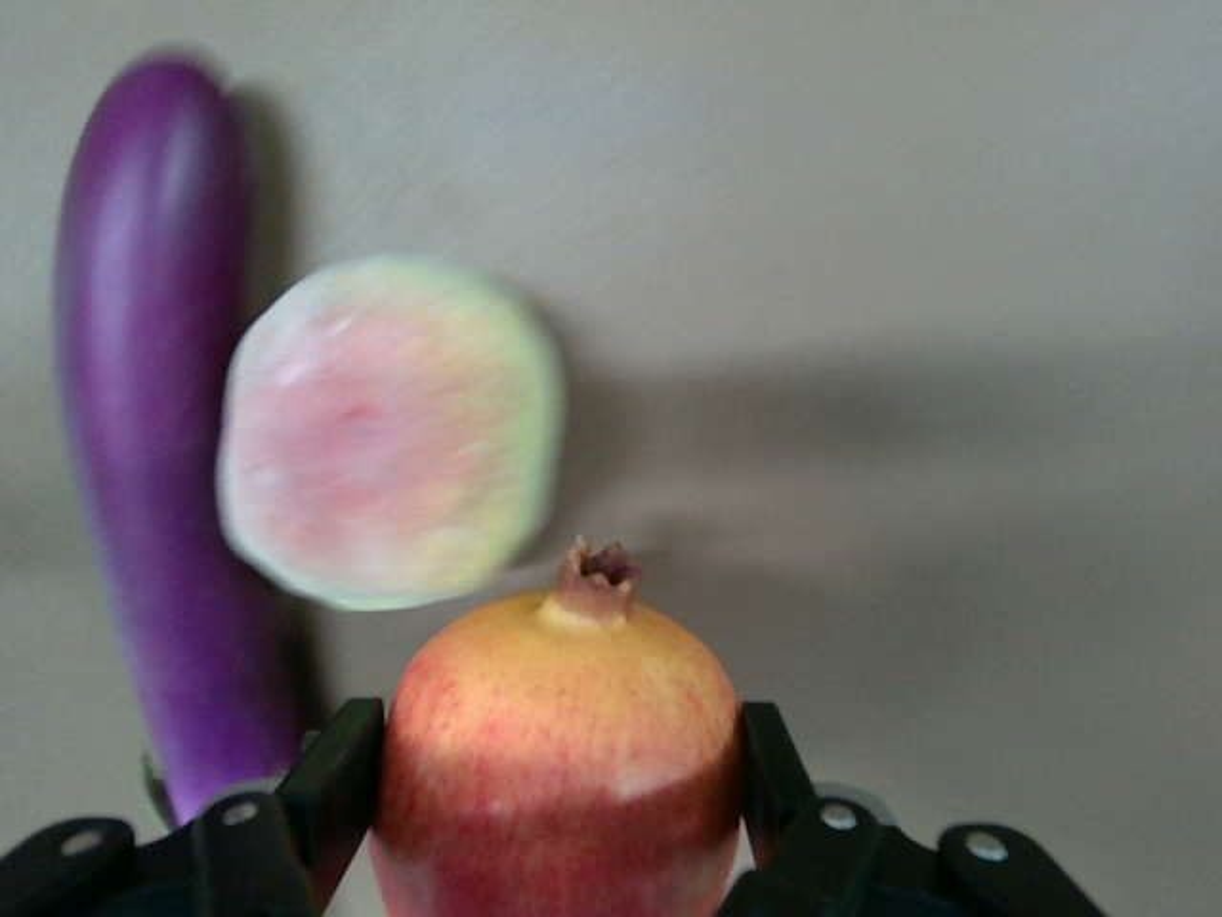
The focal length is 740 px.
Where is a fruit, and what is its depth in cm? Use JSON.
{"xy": [562, 759], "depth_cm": 12.3}
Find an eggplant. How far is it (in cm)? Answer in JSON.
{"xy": [155, 214], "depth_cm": 16.2}
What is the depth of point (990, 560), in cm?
20.9
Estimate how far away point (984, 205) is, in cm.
18.9
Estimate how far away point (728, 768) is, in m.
0.134
